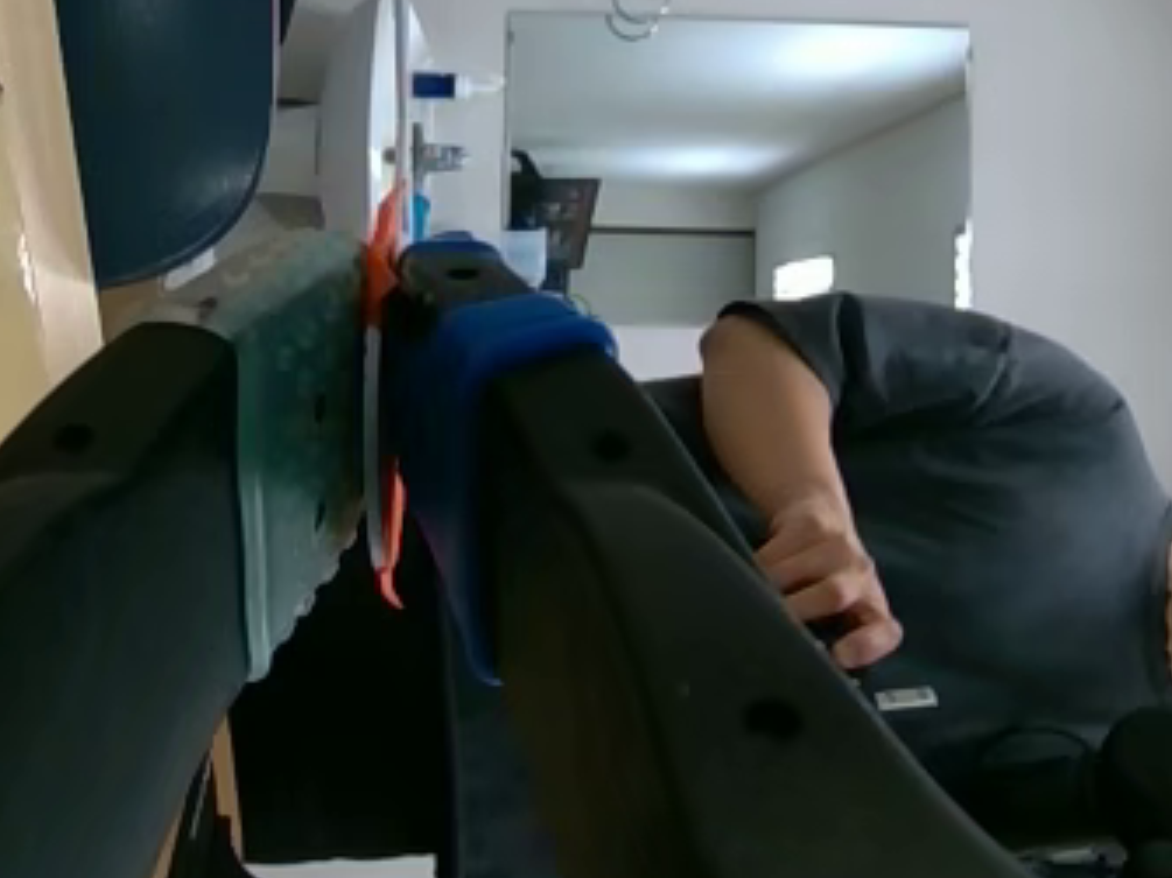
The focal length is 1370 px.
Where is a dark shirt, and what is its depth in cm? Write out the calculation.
Pixel: (1019, 519)
Edges: (916, 302), (1067, 735)
Apparent size = sqrt((1067 - 916)^2 + (735 - 302)^2) = 459 px
Real size: about 35.5 cm
Depth = focal length * real size / apparent size = 1370 * 35.5 / 459 = 106.0 cm
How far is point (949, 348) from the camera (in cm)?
104.9
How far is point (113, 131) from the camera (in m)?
0.592
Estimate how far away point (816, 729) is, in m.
0.066
